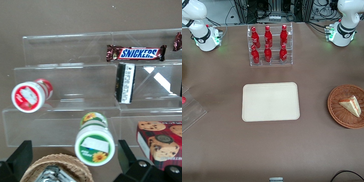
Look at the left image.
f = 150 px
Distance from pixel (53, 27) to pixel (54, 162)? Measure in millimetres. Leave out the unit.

396

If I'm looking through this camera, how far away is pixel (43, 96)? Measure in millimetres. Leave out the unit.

261

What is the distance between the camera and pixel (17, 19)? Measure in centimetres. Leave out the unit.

38.6

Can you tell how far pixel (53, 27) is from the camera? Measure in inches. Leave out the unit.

15.3

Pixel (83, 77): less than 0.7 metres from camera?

Yes.

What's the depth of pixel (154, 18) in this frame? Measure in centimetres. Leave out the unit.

38.4

